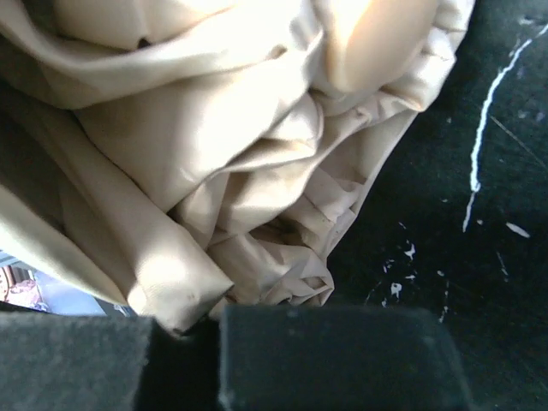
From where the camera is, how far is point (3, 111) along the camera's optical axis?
75mm

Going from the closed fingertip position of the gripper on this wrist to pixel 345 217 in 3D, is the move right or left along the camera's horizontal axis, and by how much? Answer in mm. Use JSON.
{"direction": "right", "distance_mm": 35}

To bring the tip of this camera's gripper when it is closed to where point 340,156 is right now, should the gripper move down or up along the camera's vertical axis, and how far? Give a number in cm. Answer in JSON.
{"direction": "up", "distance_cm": 3.1}

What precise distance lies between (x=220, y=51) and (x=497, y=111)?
0.183 feet

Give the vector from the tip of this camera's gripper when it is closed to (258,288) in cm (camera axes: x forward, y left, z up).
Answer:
(-6.1, -1.3, 0.0)

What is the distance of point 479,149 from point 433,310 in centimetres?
4.4

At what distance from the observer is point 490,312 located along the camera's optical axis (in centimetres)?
8.9

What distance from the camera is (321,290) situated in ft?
0.35

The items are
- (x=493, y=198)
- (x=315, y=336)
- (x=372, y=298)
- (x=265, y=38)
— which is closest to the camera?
(x=315, y=336)

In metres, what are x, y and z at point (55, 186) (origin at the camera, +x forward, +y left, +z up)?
(0.079, 0.048, 0.004)

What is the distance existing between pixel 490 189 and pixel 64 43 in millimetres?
90

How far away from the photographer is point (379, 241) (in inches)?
4.16

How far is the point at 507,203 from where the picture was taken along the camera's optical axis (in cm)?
8.0

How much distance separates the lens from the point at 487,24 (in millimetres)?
73

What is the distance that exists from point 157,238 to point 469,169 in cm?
6.8

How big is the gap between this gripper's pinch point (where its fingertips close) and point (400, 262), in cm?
6.8

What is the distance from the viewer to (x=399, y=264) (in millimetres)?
103

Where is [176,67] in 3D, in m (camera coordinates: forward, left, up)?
(0.065, 0.017, 0.024)

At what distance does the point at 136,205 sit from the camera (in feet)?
0.25

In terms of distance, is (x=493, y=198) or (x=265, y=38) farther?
(x=493, y=198)

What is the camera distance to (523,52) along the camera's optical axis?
0.07 metres

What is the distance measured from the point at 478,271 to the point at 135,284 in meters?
0.08

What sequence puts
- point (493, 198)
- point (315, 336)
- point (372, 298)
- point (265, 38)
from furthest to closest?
point (372, 298) → point (493, 198) → point (265, 38) → point (315, 336)

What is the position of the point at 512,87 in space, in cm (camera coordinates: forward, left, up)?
(7.3, -4.5, 2.3)

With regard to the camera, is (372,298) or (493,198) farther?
(372,298)

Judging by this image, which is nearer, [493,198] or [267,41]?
[267,41]

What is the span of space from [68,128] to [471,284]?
0.10 metres
